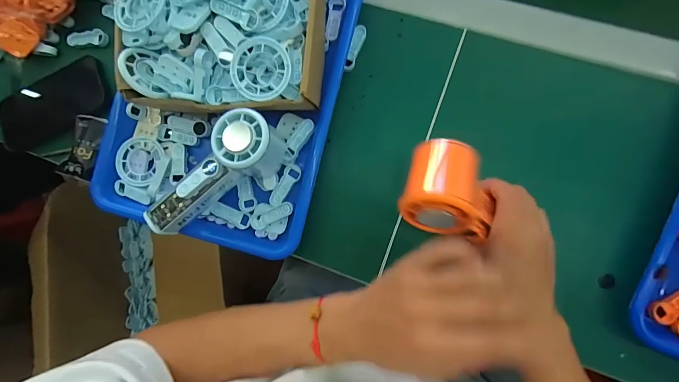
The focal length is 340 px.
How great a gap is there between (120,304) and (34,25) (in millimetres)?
606

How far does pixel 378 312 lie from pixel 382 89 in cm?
24.3

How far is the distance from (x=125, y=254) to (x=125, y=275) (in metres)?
0.049

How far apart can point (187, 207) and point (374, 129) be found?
0.703ft

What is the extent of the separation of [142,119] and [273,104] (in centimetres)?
18.6

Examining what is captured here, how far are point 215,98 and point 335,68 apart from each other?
126 mm

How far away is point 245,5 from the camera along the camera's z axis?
0.326 m

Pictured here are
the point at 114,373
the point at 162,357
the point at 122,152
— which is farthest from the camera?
the point at 122,152

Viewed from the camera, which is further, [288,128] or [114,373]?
[288,128]

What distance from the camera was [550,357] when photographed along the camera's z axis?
0.894ft

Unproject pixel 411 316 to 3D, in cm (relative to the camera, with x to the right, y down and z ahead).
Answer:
(4.7, 8.2, 22.4)

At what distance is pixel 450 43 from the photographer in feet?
1.217

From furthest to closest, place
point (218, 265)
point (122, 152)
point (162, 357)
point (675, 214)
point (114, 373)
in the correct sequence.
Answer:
1. point (218, 265)
2. point (122, 152)
3. point (675, 214)
4. point (162, 357)
5. point (114, 373)

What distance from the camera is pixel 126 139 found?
0.404 metres

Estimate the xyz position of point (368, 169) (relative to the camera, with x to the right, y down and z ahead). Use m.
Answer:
(0.034, -0.025, 0.400)

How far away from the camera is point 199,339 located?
0.894 ft

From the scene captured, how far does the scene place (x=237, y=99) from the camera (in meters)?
0.339

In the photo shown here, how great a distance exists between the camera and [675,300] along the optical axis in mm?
327

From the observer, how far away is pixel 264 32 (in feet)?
1.067

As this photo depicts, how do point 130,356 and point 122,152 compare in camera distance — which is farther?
point 122,152

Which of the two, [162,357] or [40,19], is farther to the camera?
[40,19]

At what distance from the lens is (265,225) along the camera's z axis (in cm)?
38.2

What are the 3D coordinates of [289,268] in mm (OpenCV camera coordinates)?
(-82, 127, 565)
